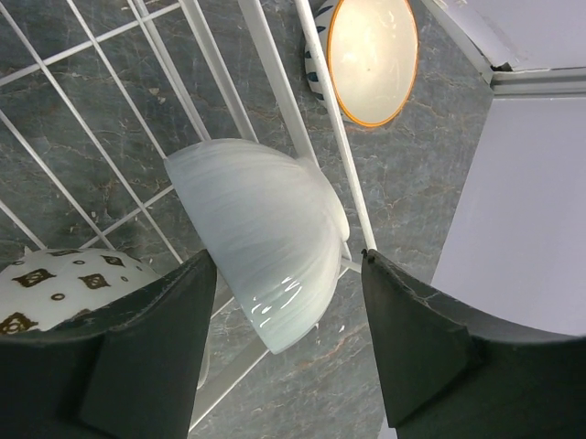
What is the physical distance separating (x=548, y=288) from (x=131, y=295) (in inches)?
21.62

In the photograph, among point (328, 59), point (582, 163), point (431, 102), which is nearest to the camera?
point (328, 59)

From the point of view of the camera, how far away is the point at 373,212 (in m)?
0.421

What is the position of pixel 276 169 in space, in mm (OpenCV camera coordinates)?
(-7, -21, 151)

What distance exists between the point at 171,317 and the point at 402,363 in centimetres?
6.4

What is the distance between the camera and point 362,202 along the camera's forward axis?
180mm

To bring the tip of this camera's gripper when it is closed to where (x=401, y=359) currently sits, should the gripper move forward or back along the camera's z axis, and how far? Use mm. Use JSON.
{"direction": "back", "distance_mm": 51}

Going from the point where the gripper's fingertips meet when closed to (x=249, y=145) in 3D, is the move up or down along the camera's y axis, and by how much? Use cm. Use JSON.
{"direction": "up", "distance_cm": 5.0}

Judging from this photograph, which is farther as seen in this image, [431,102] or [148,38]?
[431,102]

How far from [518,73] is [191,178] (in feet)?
1.936

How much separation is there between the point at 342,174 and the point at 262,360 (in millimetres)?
210

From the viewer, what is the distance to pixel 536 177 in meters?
0.514

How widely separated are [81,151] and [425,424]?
0.762 feet

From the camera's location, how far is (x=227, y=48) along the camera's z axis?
264 mm

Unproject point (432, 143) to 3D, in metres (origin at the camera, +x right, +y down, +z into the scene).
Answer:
(0.183, -0.101, 0.466)

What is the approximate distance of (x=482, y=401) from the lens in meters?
0.062

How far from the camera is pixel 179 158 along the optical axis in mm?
149

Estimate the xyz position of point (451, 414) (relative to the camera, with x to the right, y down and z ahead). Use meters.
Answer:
(0.033, 0.040, 0.073)

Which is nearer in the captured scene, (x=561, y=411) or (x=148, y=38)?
(x=561, y=411)

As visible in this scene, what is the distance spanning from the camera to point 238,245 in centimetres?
13.5

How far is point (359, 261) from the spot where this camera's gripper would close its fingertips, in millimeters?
290

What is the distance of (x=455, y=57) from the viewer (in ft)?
1.488

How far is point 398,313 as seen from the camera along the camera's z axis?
10.1 cm

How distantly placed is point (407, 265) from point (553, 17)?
33.5cm

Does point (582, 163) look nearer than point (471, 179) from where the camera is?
Yes

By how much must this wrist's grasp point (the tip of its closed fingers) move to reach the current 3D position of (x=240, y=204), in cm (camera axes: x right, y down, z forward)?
(-1.8, -2.3, -1.3)

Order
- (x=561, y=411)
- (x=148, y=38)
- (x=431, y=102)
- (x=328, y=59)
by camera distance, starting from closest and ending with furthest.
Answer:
(x=561, y=411) < (x=148, y=38) < (x=328, y=59) < (x=431, y=102)
